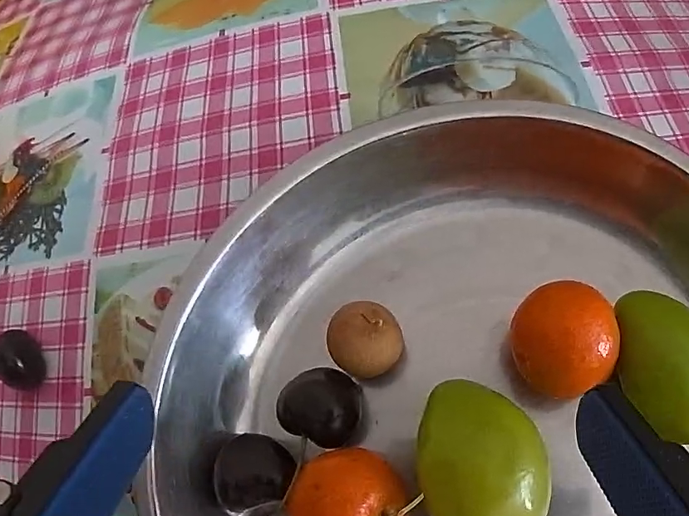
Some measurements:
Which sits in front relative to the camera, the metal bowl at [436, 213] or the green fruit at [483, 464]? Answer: the green fruit
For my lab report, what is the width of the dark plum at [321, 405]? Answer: 2.8 centimeters
